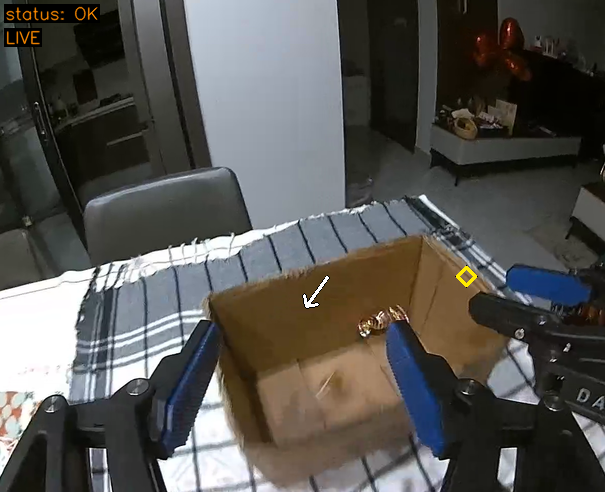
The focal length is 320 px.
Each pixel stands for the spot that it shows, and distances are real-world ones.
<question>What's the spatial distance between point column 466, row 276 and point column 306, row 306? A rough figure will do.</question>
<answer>161 mm</answer>
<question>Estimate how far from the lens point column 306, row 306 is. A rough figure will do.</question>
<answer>313 mm</answer>
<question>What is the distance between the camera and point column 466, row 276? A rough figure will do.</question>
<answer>271 mm</answer>
